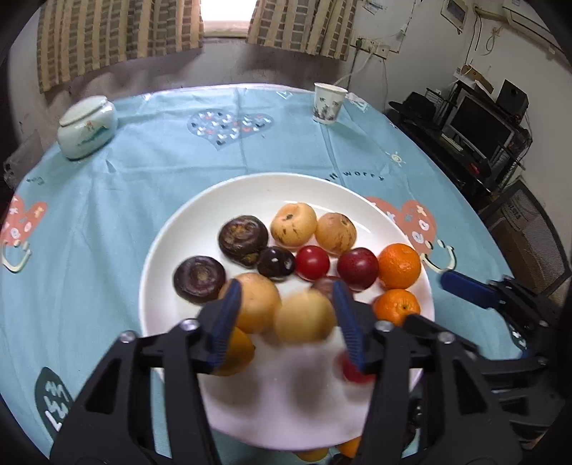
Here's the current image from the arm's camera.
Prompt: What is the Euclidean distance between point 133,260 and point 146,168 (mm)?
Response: 150

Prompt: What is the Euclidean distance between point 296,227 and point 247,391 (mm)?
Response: 139

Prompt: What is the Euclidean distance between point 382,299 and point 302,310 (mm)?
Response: 82

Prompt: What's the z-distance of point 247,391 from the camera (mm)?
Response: 125

